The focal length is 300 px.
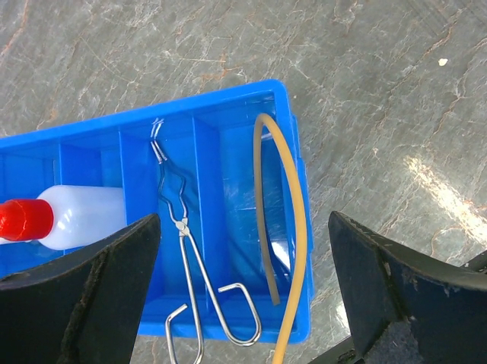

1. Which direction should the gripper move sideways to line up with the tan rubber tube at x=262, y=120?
right
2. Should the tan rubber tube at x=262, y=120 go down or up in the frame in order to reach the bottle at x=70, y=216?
down
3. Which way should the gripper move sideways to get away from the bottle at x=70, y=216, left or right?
right
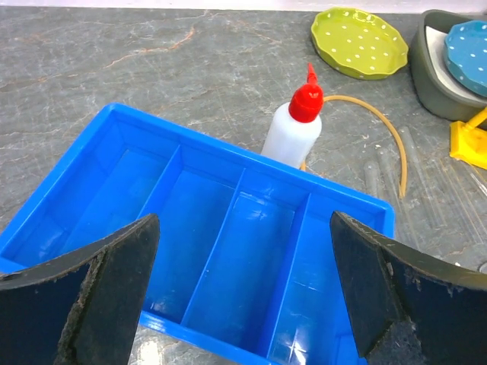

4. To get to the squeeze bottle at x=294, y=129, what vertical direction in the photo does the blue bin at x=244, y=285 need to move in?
up
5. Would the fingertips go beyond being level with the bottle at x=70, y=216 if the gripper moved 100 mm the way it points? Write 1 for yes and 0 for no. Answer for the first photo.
1
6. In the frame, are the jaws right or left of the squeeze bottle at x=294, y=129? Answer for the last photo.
left
